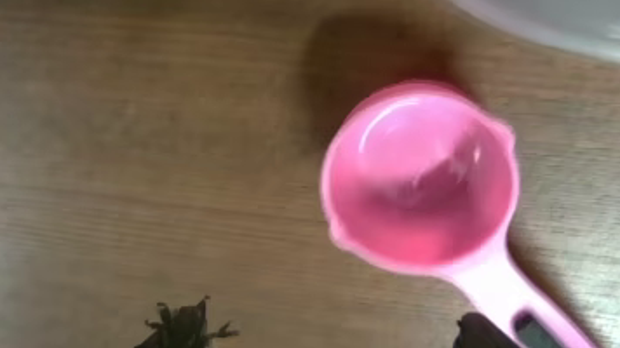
Query: what is distance between the spot at pixel (572, 324) and the spot at pixel (168, 103)
Measure in inches. Digits only.
Result: 5.3
Query: What's the distance to the spot at pixel (276, 307) from the camera position? Measure in inches. Digits only.
Result: 7.1
Query: Judging from the image, how far is the spot at pixel (44, 13) from the spot at pixel (436, 0)? Measure in inches. Digits only.
Result: 4.3
